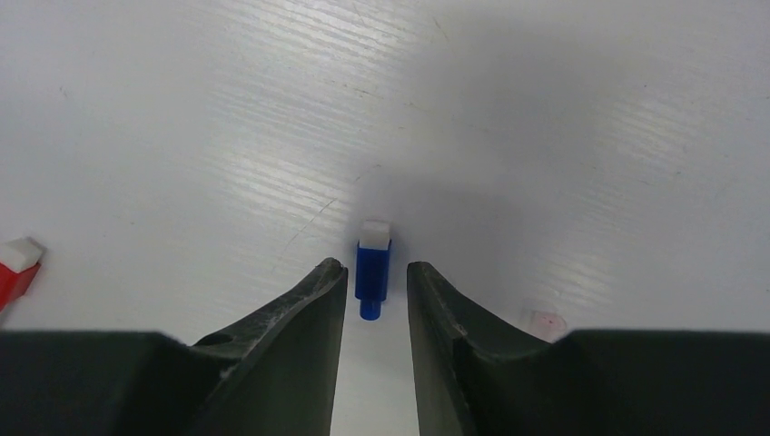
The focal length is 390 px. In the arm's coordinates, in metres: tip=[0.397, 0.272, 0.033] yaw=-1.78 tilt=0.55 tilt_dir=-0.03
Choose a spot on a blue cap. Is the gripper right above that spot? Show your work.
Blue cap: at (373, 272)
Where the gripper would land: (376, 260)
Gap right in the image ~ -0.001 m
Gap up in the image ~ -0.005 m
Image right, in the arm's axes = (cos(yaw), sin(yaw)) = (cos(-1.78), sin(-1.78)) = (-0.208, -0.978)
Image up, in the arm's axes = (-sin(yaw), cos(yaw)) = (0.978, -0.208)
Move = gap right * image right + gap up * image up = -0.001 * (-0.208, -0.978) + (-0.005) * (0.978, -0.208) = (-0.005, 0.002) m
Goal = tip + move = (0.397, 0.272) + (-0.005, 0.002) = (0.392, 0.274) m
Distance to move = sqrt((-0.005)**2 + 0.002**2) = 0.005 m
Lined up (within 0.02 m)? 0.005 < 0.02, so yes
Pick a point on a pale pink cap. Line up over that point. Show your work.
Pale pink cap: at (546, 322)
Where the gripper would land: (376, 260)
Gap right in the image ~ 0.071 m
Gap up in the image ~ -0.029 m
Image right, in the arm's axes = (cos(yaw), sin(yaw)) = (cos(-1.78), sin(-1.78)) = (-0.208, -0.978)
Image up, in the arm's axes = (-sin(yaw), cos(yaw)) = (0.978, -0.208)
Move = gap right * image right + gap up * image up = 0.071 * (-0.208, -0.978) + (-0.029) * (0.978, -0.208) = (-0.043, -0.063) m
Goal = tip + move = (0.397, 0.272) + (-0.043, -0.063) = (0.354, 0.209) m
Distance to move = sqrt((-0.043)**2 + (-0.063)**2) = 0.076 m
Already lined up (within 0.02 m)? 0.076 >= 0.02, so no
